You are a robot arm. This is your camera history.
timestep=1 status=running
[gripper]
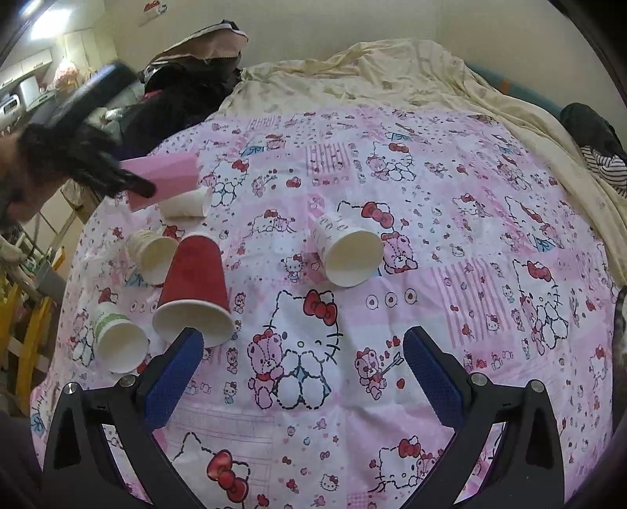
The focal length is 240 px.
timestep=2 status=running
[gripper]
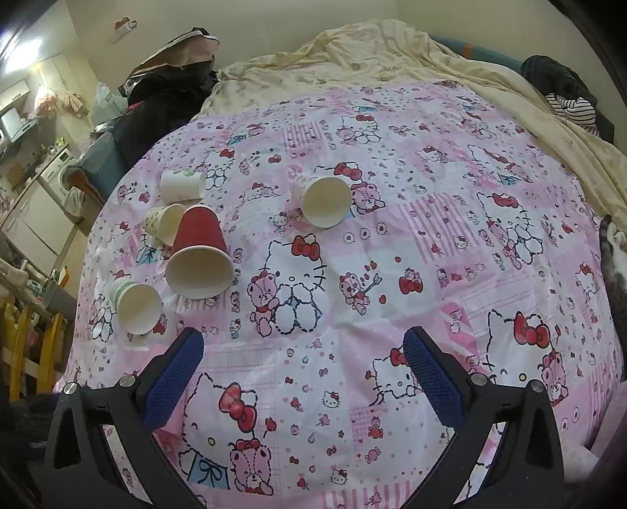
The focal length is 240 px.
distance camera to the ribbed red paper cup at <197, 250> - 24.9 cm
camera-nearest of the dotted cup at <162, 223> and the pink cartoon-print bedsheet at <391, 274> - The pink cartoon-print bedsheet
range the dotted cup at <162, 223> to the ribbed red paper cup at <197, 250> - 13.3 cm
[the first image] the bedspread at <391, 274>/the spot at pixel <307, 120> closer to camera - The bedspread at <391, 274>
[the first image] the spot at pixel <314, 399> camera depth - 20.3 cm
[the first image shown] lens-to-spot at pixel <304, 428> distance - 18.5 cm
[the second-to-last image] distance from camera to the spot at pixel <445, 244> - 27.5 cm
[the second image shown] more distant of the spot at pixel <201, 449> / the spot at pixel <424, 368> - The spot at pixel <201, 449>
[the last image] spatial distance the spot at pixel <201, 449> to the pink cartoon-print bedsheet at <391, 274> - 28.4 cm
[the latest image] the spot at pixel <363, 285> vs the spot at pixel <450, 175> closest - The spot at pixel <363, 285>
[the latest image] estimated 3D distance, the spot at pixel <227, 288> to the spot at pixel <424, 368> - 25.9 cm
